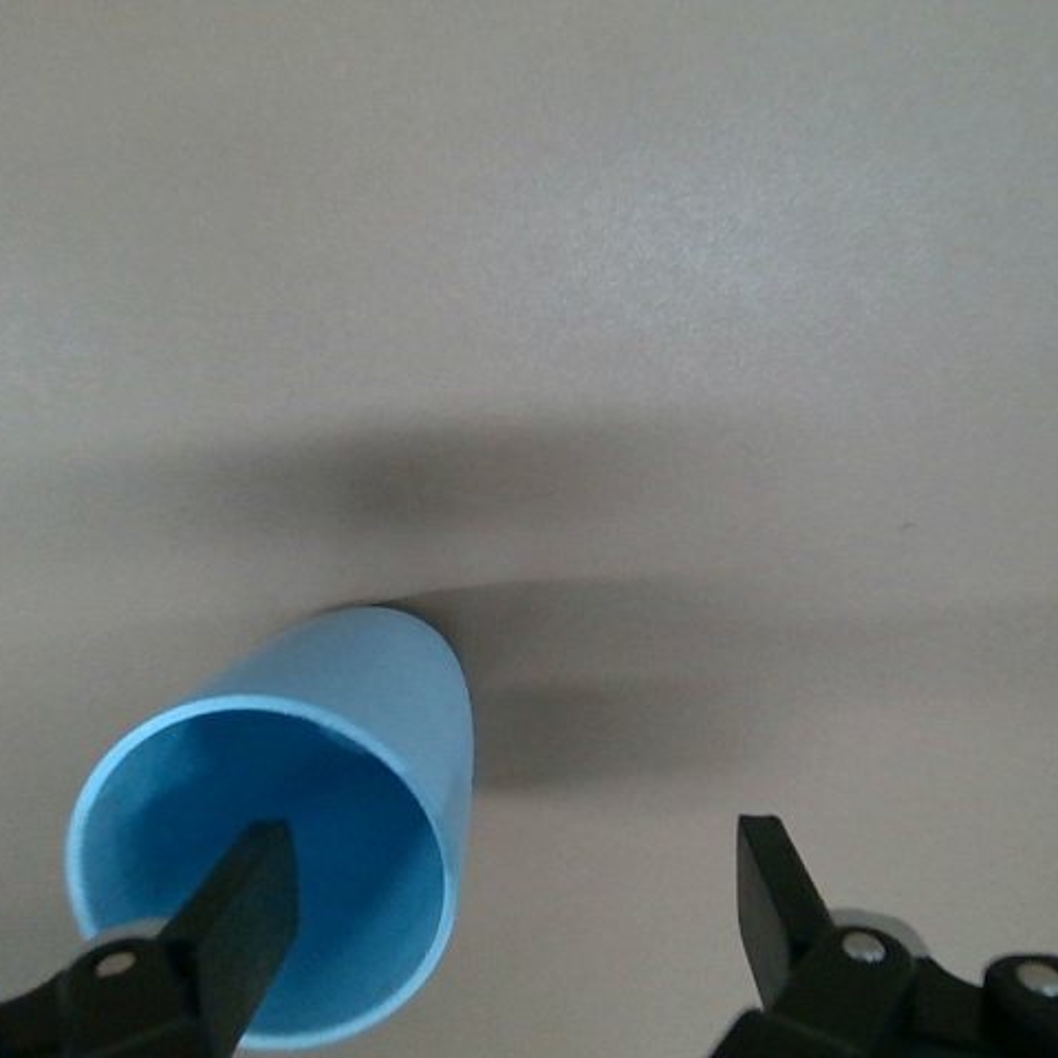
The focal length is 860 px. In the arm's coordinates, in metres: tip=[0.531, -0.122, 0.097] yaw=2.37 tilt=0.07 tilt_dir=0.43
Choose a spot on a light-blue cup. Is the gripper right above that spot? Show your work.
Light-blue cup: at (261, 743)
Where the gripper would land: (542, 663)
Gap right in the picture ≈ -0.081 m
Gap up in the picture ≈ -0.016 m
Picture right, in the arm's axes = (cos(yaw), sin(yaw)) = (cos(2.37), sin(2.37)) = (-0.717, 0.697)
Picture up, in the arm's axes = (-sin(yaw), cos(yaw)) = (-0.697, -0.717)
Move = gap right · picture right + gap up · picture up = -0.081 · (-0.717, 0.697) + (-0.016) · (-0.697, -0.717) = (0.069, -0.045) m
New position = tip + move = (0.531, -0.122) + (0.069, -0.045) = (0.600, -0.167) m
Length of the move = √(0.069² + (-0.045)²) = 0.082 m
Lined up (within 0.02 m)? 0.082 ≥ 0.02, so no
